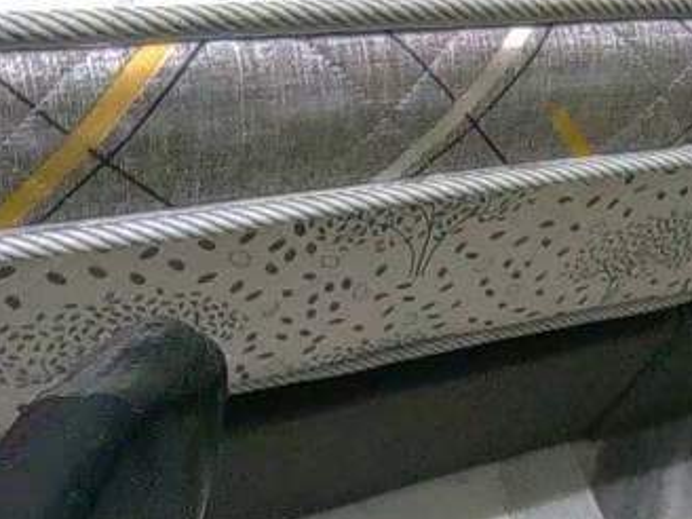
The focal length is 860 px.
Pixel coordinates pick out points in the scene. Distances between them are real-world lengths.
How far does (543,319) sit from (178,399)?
1.484 ft

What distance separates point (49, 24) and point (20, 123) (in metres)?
0.034

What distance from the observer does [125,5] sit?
1.040 ft

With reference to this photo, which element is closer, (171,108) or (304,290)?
(171,108)

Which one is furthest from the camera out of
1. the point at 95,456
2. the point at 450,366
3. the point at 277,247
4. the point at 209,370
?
the point at 450,366

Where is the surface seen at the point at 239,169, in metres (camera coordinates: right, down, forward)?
(-0.039, -0.033, 0.334)

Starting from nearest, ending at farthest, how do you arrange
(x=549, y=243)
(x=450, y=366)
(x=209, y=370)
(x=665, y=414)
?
(x=209, y=370) → (x=549, y=243) → (x=450, y=366) → (x=665, y=414)

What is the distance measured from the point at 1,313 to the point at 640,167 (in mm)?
287

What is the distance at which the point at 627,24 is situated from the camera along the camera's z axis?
1.250 ft

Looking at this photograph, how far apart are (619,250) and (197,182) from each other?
0.252 metres

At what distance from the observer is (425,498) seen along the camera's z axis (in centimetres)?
68.0

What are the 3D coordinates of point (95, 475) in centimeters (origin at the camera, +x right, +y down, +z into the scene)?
(-1.9, 1.7, 6.7)

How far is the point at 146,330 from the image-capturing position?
3.73 inches

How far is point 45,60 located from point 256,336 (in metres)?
0.163

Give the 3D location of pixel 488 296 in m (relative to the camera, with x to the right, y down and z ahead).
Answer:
(0.078, 0.020, 0.461)

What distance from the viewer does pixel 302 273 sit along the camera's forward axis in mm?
385

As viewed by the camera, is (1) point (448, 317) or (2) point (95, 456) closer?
(2) point (95, 456)

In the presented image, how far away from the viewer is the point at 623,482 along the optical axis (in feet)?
2.397

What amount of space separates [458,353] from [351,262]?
15.5 centimetres

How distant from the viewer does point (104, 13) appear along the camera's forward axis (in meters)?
0.307

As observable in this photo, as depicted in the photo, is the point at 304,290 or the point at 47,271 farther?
the point at 304,290

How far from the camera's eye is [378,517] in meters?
0.664

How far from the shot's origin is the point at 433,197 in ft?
1.207
